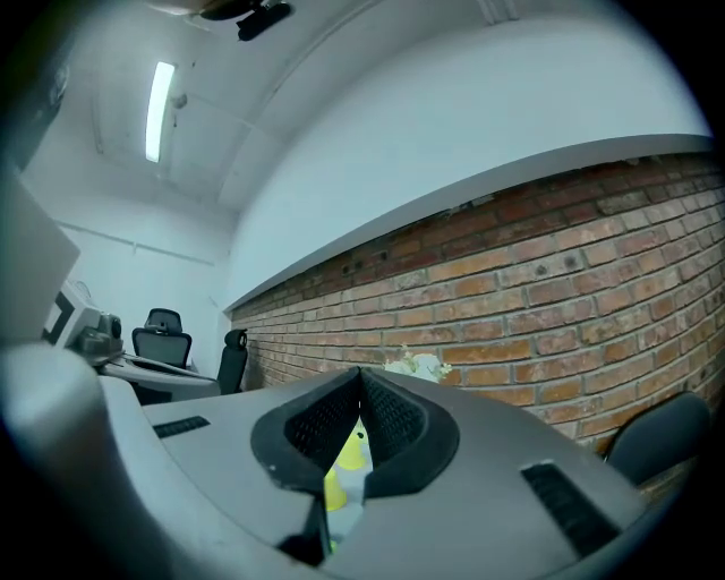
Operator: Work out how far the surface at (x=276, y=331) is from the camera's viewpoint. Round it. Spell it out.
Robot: One hundred six centimetres
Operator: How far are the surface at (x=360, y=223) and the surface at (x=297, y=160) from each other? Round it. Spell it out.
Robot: One hundred ten centimetres
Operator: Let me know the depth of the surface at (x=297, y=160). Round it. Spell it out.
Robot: One hundred ten centimetres
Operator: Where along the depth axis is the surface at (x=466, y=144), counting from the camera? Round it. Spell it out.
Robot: Thirty-two centimetres
